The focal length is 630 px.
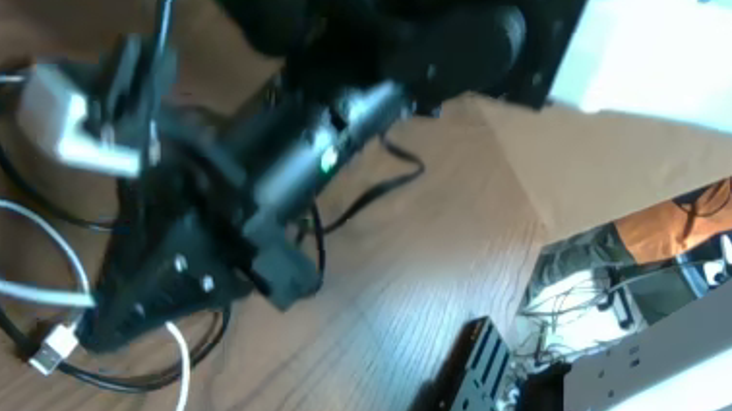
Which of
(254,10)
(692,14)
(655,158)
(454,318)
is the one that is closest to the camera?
(692,14)

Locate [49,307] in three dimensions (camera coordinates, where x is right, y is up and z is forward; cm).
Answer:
(-17.7, -5.7, 34.2)

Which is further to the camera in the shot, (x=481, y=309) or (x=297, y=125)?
(x=481, y=309)

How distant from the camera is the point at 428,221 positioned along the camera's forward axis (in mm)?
724

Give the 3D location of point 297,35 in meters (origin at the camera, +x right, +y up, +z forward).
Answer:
(-0.032, 0.076, 0.292)

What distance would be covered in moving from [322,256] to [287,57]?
10.42 inches

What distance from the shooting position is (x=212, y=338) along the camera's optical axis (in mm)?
420

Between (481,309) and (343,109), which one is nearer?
(343,109)

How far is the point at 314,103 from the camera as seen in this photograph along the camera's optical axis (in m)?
0.295

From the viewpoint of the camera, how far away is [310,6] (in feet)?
0.936

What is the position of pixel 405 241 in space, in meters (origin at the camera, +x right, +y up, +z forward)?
(0.041, -0.039, 0.668)

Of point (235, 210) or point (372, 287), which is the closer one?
point (235, 210)

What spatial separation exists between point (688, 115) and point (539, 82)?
0.066m

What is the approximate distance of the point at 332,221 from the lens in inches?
22.74

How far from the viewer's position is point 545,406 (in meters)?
0.470

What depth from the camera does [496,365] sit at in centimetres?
67.9

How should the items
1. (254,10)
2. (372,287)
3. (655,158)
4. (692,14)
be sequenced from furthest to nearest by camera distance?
(655,158)
(372,287)
(254,10)
(692,14)

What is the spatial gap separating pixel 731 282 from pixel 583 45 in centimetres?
21.0

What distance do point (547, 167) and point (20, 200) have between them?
0.793 m

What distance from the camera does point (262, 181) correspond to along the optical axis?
0.938 ft

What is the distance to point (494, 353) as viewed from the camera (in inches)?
26.87

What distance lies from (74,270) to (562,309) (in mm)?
3052

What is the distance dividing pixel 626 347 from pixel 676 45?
241mm
